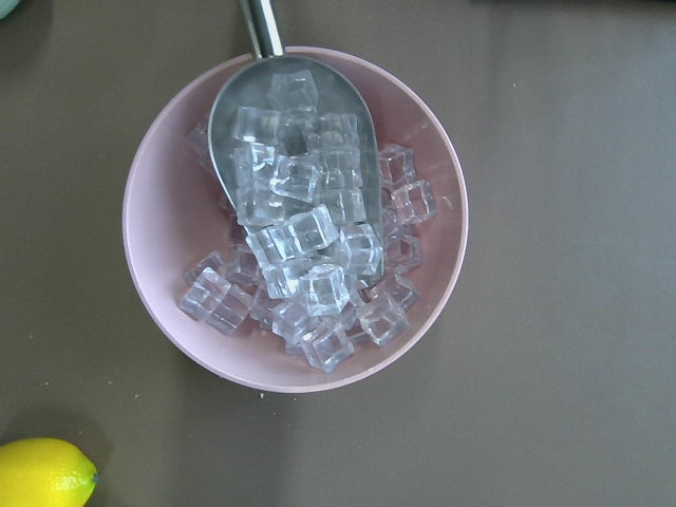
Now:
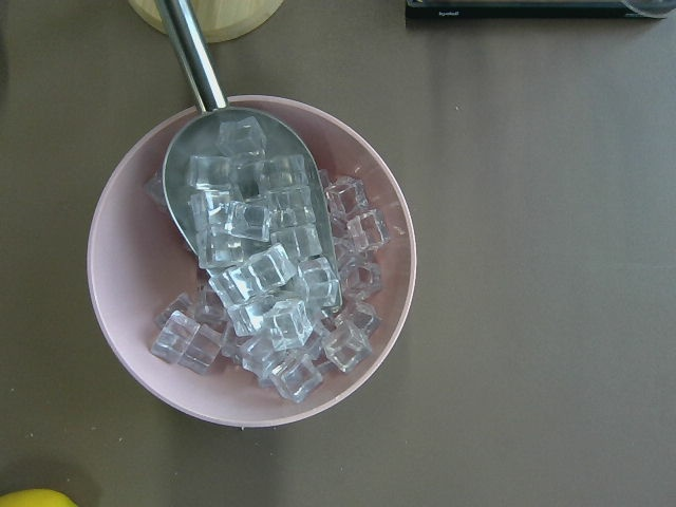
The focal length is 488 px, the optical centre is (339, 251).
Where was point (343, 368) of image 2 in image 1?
[377, 341]
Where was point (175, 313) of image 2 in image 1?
[207, 270]
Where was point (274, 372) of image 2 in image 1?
[304, 338]
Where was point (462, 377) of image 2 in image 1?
[492, 365]
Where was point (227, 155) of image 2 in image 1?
[277, 109]
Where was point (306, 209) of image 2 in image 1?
[354, 172]
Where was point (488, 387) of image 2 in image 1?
[519, 378]
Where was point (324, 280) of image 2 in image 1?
[366, 247]
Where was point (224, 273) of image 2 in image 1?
[263, 230]
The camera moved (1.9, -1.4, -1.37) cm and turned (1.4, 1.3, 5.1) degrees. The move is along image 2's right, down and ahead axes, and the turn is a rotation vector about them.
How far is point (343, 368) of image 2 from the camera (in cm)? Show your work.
Match in image 1: (377, 341)
Lens distortion: small
Corrected for the turn = (377, 341) rotated by (-1.4, -1.3, -5.1) degrees = (374, 350)
Disparity in x = 374 - 343 = 31 px
Pixels from centre = 374 - 339 = 35 px
Depth = (focal length · move right - pixels from centre · move ahead) / disparity = (488 · 1.9 - 35 · (-1.37)) / 31 = (927.2 - (-47.95)) / 31 = 975.15 / 31 = 31.5 cm
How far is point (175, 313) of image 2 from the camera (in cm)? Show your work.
Match in image 1: (207, 270)
Lens distortion: small
Corrected for the turn = (207, 270) rotated by (-1.4, -1.3, -5.1) degrees = (198, 294)
Disparity in x = 198 - 175 = 23 px
Pixels from centre = 198 - 339 = -141 px
Depth = (focal length · move right - pixels from centre · move ahead) / disparity = (488 · 1.9 - (-141) · (-1.37)) / 23 = (927.2 - 193.17) / 23 = 734.03 / 23 = 31.9 cm
